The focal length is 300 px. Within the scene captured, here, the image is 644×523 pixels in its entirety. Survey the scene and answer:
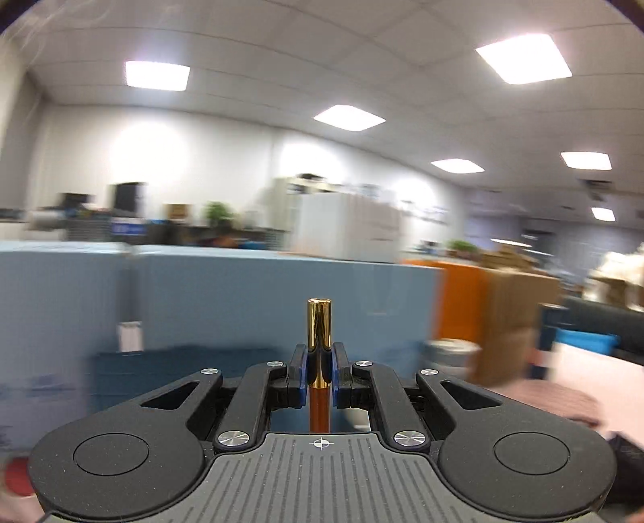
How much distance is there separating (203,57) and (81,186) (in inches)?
85.30

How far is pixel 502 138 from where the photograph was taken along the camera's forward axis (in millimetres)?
3024

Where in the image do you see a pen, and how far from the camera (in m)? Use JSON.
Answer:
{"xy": [318, 326], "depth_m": 0.121}

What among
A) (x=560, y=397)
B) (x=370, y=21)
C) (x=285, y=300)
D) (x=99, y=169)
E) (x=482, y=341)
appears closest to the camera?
(x=285, y=300)

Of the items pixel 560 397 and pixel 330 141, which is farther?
pixel 330 141

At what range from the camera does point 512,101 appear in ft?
6.881

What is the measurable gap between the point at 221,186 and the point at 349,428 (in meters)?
3.764

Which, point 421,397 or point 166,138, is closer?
point 421,397

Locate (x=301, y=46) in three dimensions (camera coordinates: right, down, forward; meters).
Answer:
(-0.178, -1.903, 1.921)

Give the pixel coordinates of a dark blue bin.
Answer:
[173,373]

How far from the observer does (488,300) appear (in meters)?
0.627

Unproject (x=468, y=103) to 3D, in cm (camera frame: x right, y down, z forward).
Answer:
(148.9, -178.9, 243.9)

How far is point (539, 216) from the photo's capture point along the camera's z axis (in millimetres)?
4964

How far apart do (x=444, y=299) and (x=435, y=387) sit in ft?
1.734

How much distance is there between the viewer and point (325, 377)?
0.119 metres

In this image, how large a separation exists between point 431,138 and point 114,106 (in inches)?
169.63

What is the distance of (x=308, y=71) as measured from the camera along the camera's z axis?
92.77 inches

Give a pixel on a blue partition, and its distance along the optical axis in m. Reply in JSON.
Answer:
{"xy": [221, 301], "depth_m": 0.277}

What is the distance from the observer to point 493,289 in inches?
24.29

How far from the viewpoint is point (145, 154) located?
9.982 feet
